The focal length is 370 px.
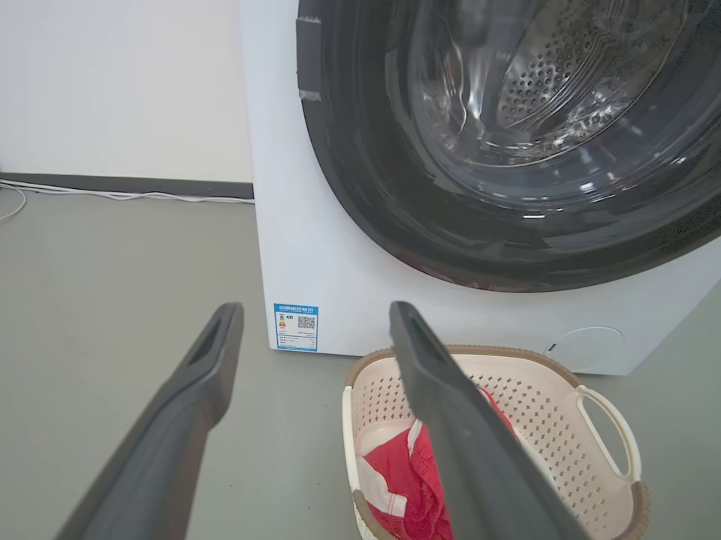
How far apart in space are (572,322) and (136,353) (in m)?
0.708

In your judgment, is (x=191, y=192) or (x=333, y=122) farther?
(x=191, y=192)

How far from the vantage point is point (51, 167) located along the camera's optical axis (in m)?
0.976

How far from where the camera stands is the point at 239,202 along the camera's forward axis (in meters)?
1.011

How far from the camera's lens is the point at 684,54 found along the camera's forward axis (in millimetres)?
356

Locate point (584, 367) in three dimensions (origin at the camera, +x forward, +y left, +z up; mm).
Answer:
(644, -366, -161)

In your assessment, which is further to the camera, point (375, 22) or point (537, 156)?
point (537, 156)

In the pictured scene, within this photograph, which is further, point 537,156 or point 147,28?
point 147,28

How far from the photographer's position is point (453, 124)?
0.403m

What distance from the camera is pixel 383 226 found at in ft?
1.395

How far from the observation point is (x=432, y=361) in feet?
0.259

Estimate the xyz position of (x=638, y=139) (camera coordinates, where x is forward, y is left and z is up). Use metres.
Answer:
(0.402, -0.288, 0.136)

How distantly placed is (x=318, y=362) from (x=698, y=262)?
54.4 cm

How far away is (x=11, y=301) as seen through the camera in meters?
0.676

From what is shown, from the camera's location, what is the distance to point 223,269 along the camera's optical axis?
79.7 cm

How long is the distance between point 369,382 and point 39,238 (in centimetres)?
91.2

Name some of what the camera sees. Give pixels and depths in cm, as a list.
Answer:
- basket (555,404): 51.1 cm

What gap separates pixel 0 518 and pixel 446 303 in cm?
65.2
